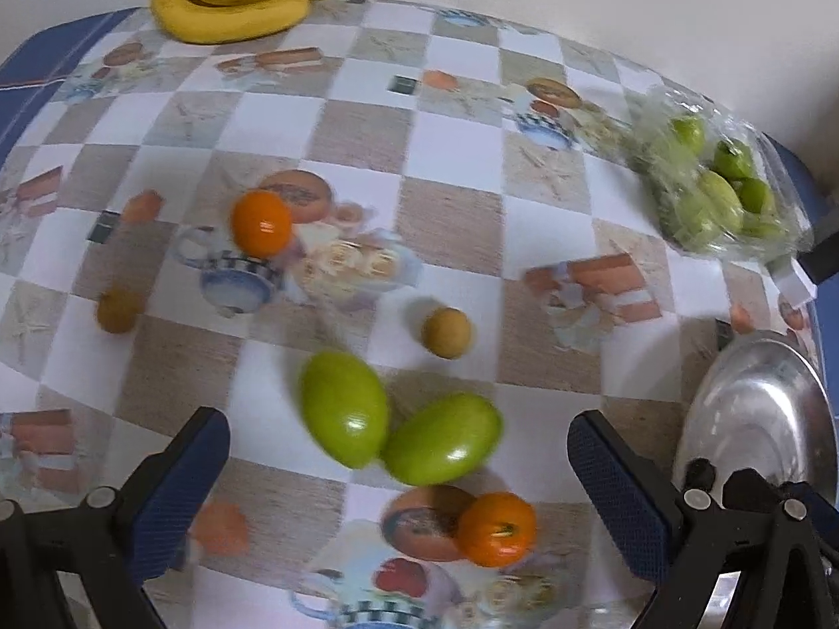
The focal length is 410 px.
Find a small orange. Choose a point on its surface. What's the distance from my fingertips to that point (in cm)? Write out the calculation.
Where the fingertips would meet: at (394, 396), depth ≈ 13.1 cm
Small orange: at (260, 220), depth ≈ 19.7 cm
Ahead = object depth - fingertip depth = 19.7 - 13.1 = 6.6 cm
Right of the fingertips ≈ -6.8 cm
Down from the fingertips ≈ -7.0 cm
Straight-line distance = √(ahead² + right² + down²) = √(6.6² + (-6.8)² + (-7.0)²) = 11.8 cm
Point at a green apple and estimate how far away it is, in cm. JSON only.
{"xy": [688, 127], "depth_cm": 25.2}
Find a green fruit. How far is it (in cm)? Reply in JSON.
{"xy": [452, 433], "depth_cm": 16.3}
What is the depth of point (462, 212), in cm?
24.5
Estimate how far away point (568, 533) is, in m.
0.17
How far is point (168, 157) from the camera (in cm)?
24.7
